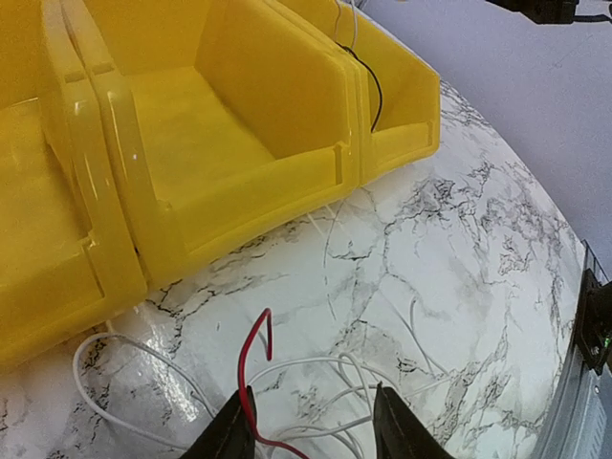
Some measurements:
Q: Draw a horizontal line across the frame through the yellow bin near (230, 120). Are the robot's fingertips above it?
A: No.
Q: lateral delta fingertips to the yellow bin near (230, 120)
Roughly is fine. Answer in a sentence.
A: The TCP must translate sideways to align with the yellow bin near (230, 120), by 6 cm left.
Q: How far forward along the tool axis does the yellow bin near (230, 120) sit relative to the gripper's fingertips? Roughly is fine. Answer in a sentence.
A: The forward offset of the yellow bin near (230, 120) from the gripper's fingertips along the gripper's pointing direction is 15 cm.
